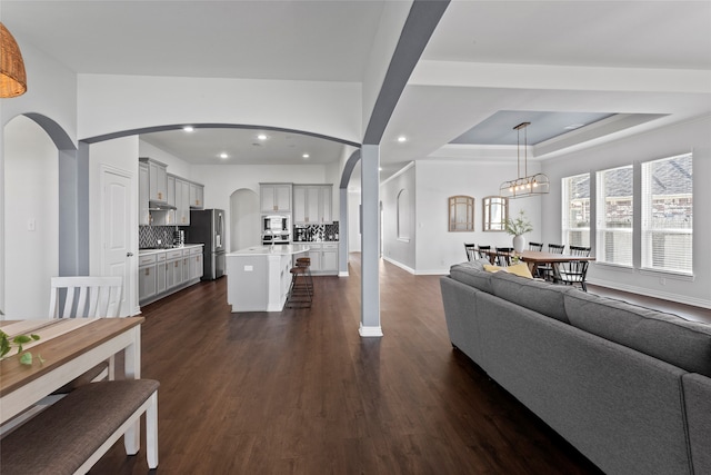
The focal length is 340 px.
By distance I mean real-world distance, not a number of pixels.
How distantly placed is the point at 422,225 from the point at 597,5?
5977 mm

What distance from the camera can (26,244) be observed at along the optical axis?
3.72m

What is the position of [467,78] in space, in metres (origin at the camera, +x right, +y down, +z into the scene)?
(1.25, -1.78, 3.84)

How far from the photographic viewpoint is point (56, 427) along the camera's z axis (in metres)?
1.32

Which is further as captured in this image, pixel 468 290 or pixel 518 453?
pixel 468 290

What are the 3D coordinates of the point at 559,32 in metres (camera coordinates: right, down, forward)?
(1.94, -1.94, 3.26)

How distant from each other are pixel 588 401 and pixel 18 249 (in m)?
5.22

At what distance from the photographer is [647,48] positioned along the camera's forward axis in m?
3.59

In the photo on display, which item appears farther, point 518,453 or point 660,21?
point 660,21

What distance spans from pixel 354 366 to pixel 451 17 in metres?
3.22

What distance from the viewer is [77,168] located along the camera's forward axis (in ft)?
13.0

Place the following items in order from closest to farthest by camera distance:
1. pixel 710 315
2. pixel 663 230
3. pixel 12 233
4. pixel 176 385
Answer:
pixel 176 385
pixel 12 233
pixel 710 315
pixel 663 230

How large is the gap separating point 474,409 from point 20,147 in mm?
5255

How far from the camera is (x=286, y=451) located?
1962 mm

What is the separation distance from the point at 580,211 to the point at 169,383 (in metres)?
8.23

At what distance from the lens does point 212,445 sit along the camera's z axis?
6.59 ft

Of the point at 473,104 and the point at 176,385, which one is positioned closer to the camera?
the point at 176,385

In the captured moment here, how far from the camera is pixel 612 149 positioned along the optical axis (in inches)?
259

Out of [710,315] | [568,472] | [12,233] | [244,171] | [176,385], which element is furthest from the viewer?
[244,171]

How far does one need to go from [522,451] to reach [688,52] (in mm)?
4531

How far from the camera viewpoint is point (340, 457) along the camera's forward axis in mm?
1898

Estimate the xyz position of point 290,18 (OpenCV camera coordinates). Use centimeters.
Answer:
(-54, -183, 287)

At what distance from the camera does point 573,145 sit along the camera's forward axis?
6.95m
